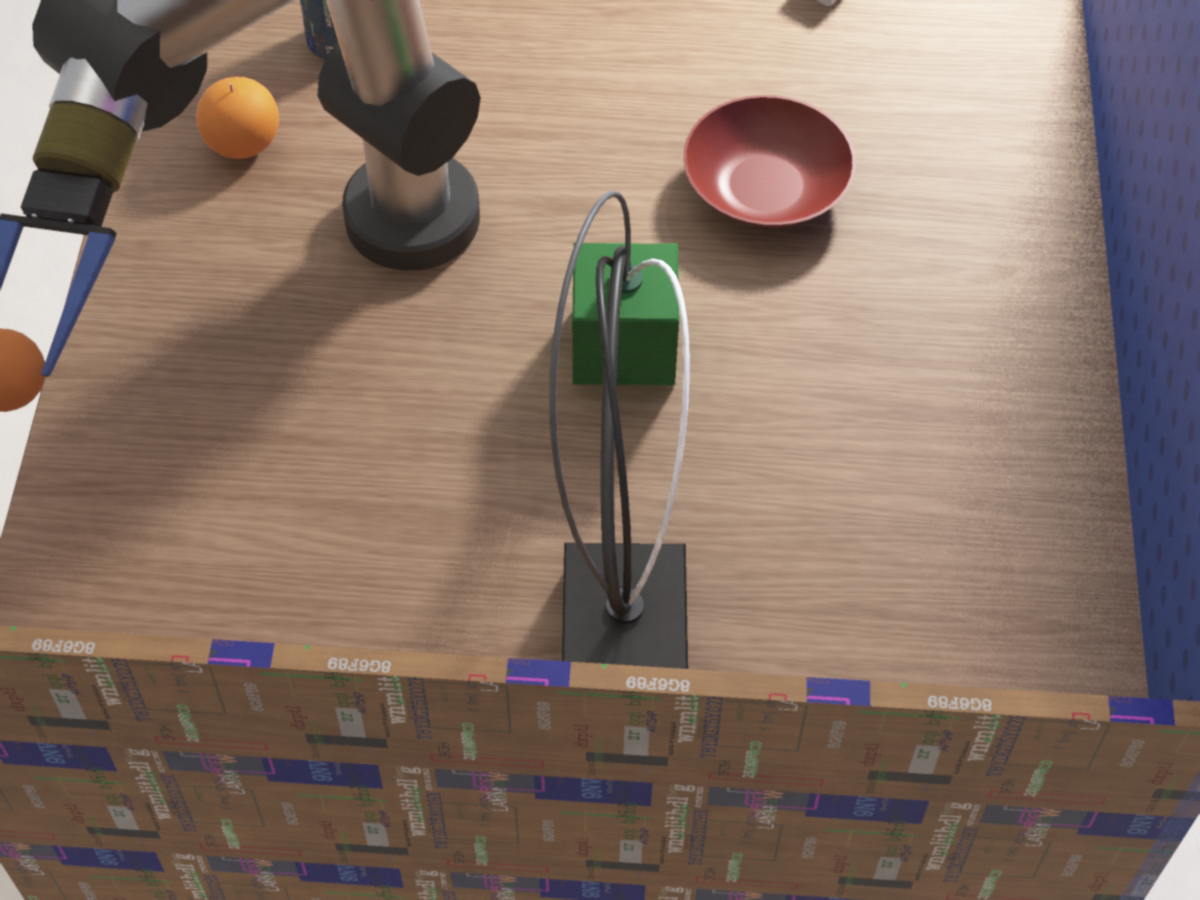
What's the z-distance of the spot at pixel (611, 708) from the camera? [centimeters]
143 centimetres
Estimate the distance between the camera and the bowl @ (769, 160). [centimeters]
192 centimetres
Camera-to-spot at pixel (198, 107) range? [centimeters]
188 centimetres
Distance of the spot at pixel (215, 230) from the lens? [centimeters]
187 centimetres
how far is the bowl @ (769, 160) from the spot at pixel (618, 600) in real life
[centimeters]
56 centimetres
